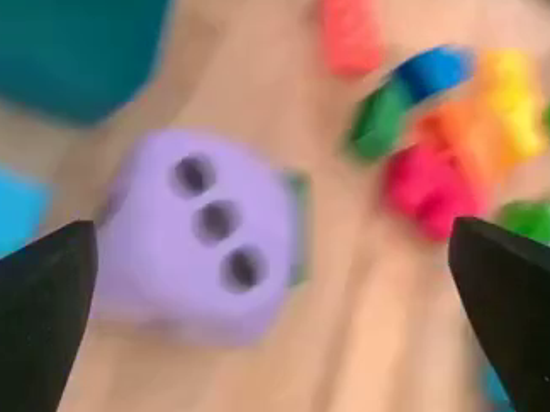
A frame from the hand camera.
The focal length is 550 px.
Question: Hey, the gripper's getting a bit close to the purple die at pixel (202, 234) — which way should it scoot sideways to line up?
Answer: left

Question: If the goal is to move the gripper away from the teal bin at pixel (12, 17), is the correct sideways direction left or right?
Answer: right

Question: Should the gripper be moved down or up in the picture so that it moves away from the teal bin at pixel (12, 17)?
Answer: down

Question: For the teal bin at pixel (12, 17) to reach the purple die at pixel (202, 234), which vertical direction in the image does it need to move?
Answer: down

